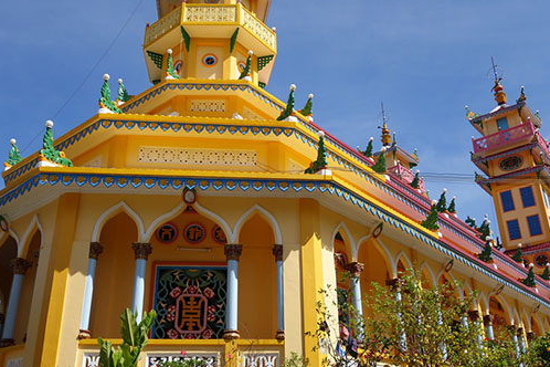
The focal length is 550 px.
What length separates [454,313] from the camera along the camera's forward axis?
9.88 metres

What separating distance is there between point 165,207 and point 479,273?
1109 cm

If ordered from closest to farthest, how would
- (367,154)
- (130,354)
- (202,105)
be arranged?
(130,354) < (202,105) < (367,154)

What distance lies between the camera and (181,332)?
1275 cm

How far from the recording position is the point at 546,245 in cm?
3652

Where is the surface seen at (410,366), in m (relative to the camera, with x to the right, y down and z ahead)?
(2.40, 3.25, 9.83)

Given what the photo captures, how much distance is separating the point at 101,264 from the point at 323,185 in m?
5.80

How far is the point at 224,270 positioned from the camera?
1358cm

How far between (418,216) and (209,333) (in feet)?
29.6

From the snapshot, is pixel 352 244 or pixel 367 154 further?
pixel 367 154

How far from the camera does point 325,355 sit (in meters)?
11.4

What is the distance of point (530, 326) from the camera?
891 inches

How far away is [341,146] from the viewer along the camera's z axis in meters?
18.8

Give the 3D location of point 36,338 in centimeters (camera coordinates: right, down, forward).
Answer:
(-485, 316, 1110)

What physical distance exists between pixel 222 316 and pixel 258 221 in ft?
8.50

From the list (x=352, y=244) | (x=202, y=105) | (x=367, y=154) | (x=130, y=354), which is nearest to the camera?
(x=130, y=354)

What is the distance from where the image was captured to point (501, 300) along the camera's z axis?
20176mm

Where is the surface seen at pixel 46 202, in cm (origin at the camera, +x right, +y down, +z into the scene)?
(-528, 45, 1261)

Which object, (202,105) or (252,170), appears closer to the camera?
(252,170)

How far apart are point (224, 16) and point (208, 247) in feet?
28.4

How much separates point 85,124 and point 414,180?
50.4 feet

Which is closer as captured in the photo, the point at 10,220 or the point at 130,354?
the point at 130,354

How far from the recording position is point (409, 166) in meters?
44.8
